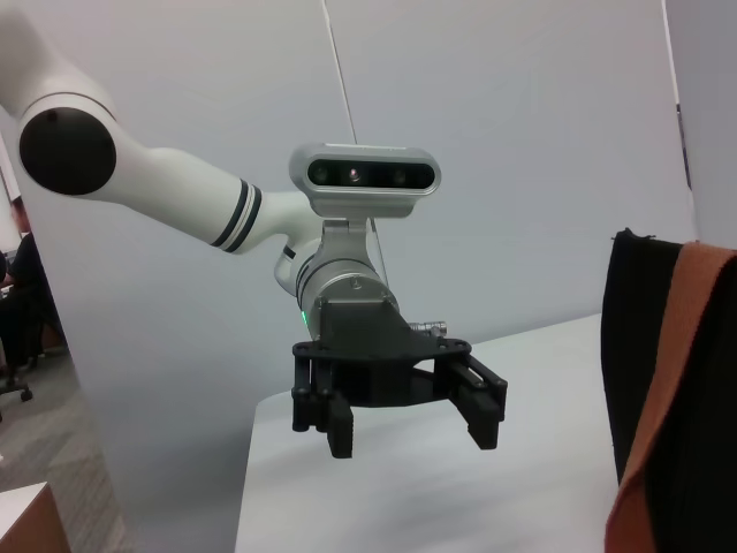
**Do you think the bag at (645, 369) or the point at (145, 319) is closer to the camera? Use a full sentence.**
Of the two, the bag at (645, 369) and the point at (145, 319), the one nearest the camera is the bag at (645, 369).

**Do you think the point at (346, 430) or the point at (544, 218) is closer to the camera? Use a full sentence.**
Of the two, the point at (346, 430) and the point at (544, 218), the one nearest the camera is the point at (346, 430).

